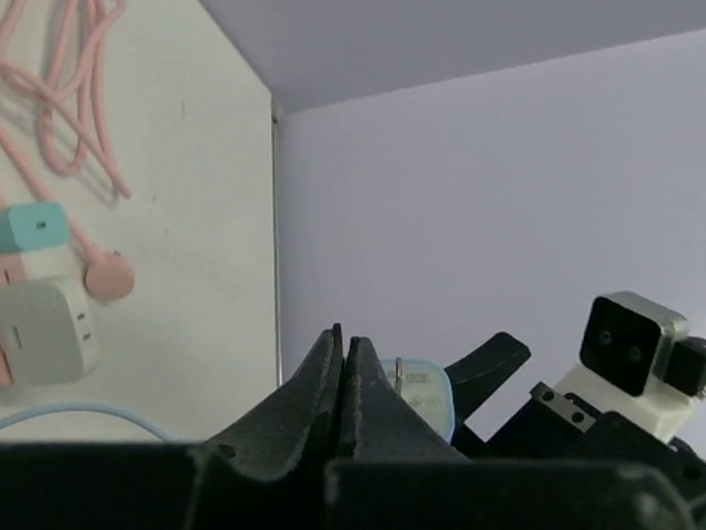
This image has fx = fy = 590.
### In this photo, which way must the white adapter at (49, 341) travel vertically to reach the teal plug: up or down? Answer in JSON.
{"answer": "up"}

### Which way, right or left, should the white adapter be shifted to be centred horizontally in the image? Answer in JSON.
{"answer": "right"}

### Does the white adapter come in wider than 3.2 centimetres? Answer in JSON.
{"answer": true}

